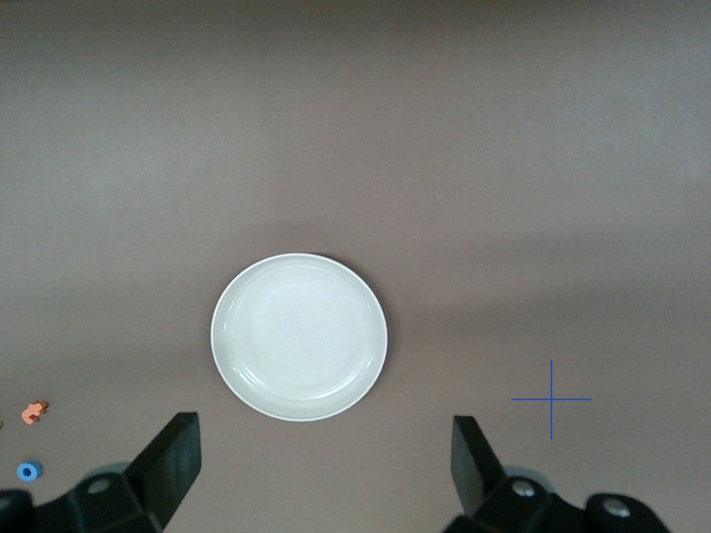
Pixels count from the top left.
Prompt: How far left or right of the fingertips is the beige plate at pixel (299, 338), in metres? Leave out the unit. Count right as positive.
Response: -0.055

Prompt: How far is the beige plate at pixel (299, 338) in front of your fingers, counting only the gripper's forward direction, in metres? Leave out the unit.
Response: 0.335

